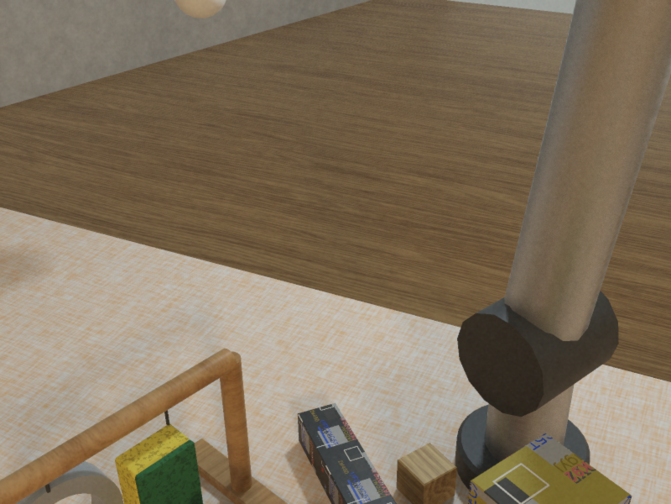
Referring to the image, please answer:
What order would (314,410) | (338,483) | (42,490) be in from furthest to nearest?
(314,410), (338,483), (42,490)

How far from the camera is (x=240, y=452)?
0.776 m

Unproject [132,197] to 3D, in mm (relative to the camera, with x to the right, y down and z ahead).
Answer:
(-713, -190, 2927)

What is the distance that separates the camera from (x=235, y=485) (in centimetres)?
79.9

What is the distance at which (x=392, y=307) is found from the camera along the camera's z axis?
234.3cm

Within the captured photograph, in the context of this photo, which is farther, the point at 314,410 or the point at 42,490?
the point at 314,410

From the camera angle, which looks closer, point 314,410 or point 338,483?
point 338,483

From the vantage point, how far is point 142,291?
3.681 feet

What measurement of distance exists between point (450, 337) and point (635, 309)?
1466mm

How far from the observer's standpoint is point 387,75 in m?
3.975

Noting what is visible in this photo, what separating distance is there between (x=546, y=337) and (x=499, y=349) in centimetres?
4.3

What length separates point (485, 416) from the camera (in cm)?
85.5

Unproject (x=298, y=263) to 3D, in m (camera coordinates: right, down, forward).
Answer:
(-0.114, 0.035, 2.545)

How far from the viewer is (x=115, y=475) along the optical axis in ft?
2.751

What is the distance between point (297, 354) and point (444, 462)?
0.879ft

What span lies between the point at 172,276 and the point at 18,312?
204mm

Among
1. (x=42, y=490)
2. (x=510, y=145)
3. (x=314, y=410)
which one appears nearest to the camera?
(x=42, y=490)

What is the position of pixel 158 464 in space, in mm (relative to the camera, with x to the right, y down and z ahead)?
(-140, 169, 664)

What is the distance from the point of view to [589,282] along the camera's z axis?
67.5 cm

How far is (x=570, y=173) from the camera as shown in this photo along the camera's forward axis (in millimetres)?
618

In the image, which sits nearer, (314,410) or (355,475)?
(355,475)

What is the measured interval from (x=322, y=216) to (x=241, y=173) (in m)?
0.450

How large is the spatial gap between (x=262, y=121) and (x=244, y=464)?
2.830m
